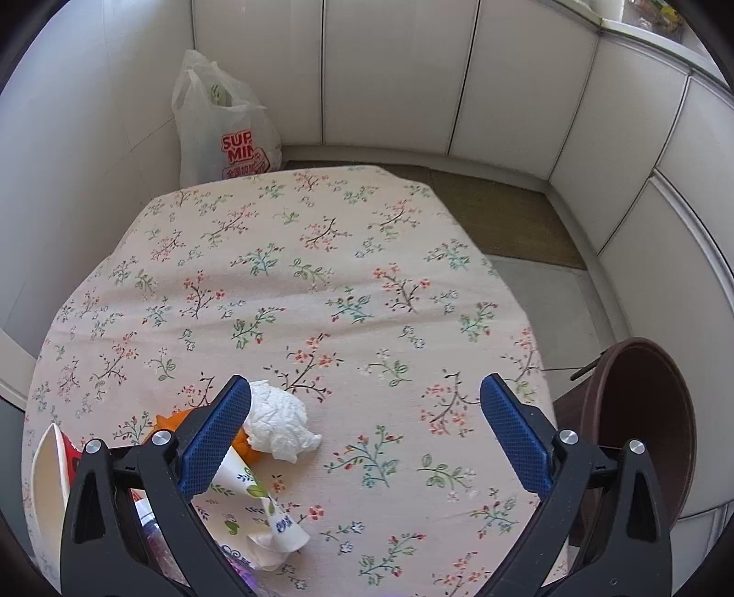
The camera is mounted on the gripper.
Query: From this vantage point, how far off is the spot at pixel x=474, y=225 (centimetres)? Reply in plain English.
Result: I'd estimate 73.4 cm.
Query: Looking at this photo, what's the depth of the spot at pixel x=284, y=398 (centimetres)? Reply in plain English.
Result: It's about 17.6 cm away.
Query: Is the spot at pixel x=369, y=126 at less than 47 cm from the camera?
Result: No.
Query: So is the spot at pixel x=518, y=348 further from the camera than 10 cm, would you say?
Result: Yes.
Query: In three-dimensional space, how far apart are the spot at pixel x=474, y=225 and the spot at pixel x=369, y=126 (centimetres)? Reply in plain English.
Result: ~43.3 cm
